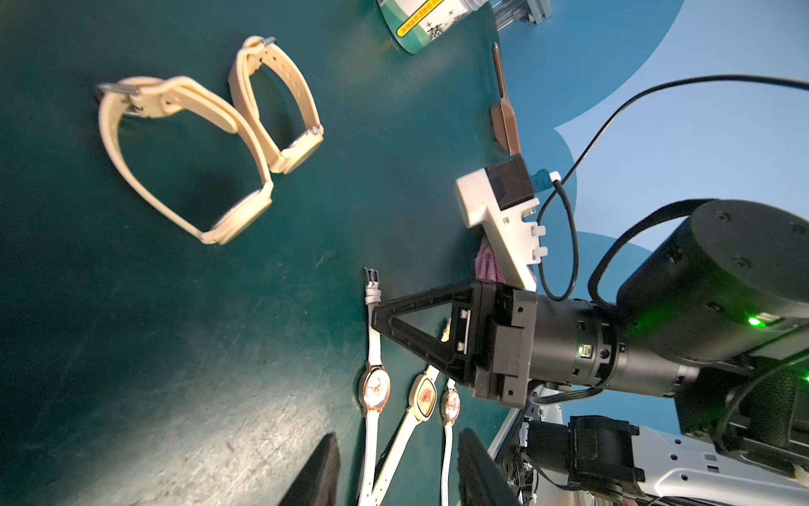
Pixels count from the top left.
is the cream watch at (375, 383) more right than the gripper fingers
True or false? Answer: false
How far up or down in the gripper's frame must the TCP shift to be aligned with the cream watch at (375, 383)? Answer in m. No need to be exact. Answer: 0.08 m down
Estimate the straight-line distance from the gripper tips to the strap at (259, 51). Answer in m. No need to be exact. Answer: 0.19 m
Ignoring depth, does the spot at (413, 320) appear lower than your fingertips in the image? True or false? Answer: false
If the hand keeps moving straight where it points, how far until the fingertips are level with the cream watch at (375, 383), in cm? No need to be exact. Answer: 9 cm
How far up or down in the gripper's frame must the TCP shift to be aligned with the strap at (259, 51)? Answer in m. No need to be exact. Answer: 0.12 m up
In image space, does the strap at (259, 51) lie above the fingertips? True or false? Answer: true
